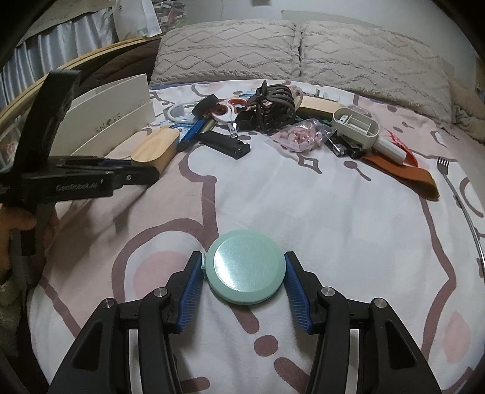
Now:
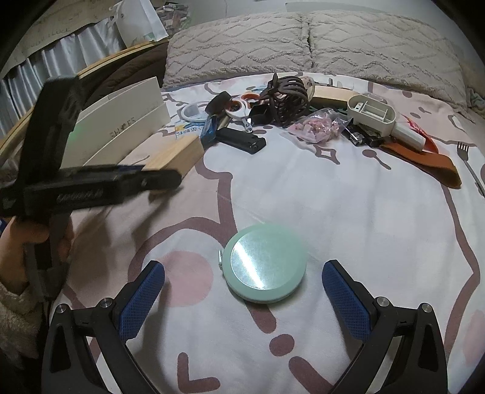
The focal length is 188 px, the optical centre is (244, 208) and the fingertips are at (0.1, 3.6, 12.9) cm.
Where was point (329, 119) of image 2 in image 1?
[313, 130]
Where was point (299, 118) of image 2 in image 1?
[285, 126]
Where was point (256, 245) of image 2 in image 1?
[238, 249]
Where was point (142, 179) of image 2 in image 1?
[127, 175]
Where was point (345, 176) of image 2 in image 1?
[325, 185]
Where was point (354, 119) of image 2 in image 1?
[338, 131]
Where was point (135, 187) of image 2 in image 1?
[121, 181]
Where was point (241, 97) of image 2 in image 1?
[228, 101]
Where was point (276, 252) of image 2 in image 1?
[257, 257]
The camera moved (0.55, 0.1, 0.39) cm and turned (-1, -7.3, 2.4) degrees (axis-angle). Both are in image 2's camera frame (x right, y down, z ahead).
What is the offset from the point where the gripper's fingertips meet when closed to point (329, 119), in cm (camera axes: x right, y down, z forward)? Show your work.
Same point in image 1: (313, 130)
Lens distortion: too large to triangulate
Depth ≈ 17.9 cm
Right of the camera ≈ 9.6 cm
Down from the camera ≈ -10.1 cm
Offset = (right, down, depth) - fingertips = (9.6, -10.1, 17.9) - (0.1, 3.6, 12.9) = (9.5, -13.7, 5.0) cm
Would the fingertips close on that exact spot? no
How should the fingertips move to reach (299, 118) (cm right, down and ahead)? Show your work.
Same point in image 1: (285, 126)
Lens distortion: too large to triangulate
Depth ≈ 21.0 cm
Right of the camera ≈ 7.1 cm
Down from the camera ≈ -11.5 cm
Offset = (right, down, depth) - fingertips = (7.1, -11.5, 21.0) - (0.1, 3.6, 12.9) = (7.0, -15.1, 8.1) cm
Would the fingertips close on that exact spot? no
